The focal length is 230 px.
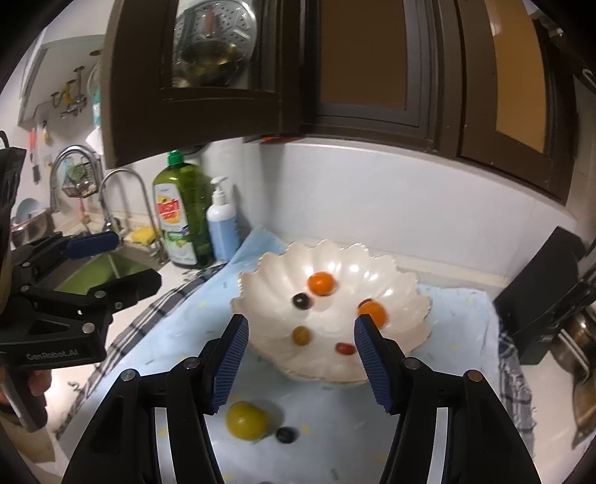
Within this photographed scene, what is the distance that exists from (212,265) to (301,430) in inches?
14.56

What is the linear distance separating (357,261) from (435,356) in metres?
0.22

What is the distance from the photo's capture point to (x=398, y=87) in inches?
14.49

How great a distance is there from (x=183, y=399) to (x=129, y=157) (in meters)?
0.22

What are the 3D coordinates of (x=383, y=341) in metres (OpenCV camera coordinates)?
(0.036, 0.037, 0.091)

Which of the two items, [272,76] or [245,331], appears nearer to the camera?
[245,331]

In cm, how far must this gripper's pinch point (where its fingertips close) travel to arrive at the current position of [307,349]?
19.2

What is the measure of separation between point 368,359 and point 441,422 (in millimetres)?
241

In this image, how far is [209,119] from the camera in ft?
0.74

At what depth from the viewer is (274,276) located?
392 mm

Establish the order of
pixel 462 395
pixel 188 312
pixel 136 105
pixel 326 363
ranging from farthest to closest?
pixel 188 312 > pixel 326 363 > pixel 136 105 > pixel 462 395

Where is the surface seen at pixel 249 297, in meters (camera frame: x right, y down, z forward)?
(-0.077, 0.060, 0.332)

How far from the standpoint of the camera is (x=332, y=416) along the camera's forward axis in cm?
22.0

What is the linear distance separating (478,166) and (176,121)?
0.50m

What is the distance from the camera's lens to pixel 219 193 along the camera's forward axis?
1.334 feet

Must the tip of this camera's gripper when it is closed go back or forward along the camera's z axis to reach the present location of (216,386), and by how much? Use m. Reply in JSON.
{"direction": "back", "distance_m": 0.062}

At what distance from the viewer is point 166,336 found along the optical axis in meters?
0.30

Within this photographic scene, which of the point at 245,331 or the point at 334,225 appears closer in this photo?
the point at 245,331

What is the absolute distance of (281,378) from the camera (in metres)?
0.27

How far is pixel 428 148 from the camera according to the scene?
385 millimetres

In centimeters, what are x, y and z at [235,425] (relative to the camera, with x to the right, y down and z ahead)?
(-6.7, 17.1, 18.0)

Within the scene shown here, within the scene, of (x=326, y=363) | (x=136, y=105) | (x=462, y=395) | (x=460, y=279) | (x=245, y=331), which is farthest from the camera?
(x=460, y=279)

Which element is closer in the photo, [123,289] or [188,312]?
[123,289]

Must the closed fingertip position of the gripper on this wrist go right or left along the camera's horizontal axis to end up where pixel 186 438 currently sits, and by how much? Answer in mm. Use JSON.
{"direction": "left", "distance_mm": 32}

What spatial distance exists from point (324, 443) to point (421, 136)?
0.56 metres

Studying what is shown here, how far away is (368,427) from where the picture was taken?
0.20 m

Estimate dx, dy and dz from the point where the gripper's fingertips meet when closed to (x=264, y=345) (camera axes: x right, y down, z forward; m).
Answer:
(-0.046, 0.073, 0.136)
